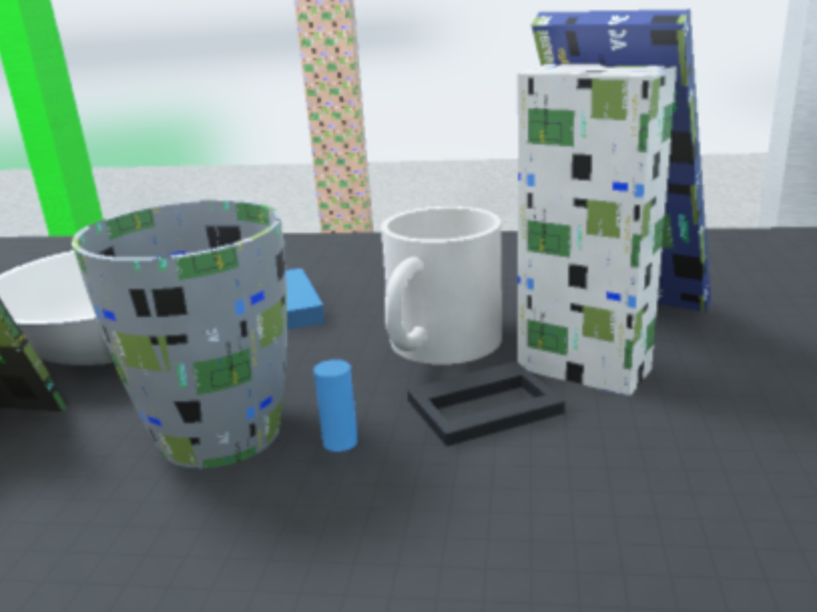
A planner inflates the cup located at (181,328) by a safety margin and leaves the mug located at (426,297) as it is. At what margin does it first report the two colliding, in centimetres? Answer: 6.0 centimeters
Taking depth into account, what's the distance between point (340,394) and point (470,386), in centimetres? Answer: 8.6 centimeters
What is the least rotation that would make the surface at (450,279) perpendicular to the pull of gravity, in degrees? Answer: 90°
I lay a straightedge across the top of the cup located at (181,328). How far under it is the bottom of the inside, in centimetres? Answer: 11.4 centimeters
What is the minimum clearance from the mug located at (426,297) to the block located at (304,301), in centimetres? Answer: 5.6 centimeters
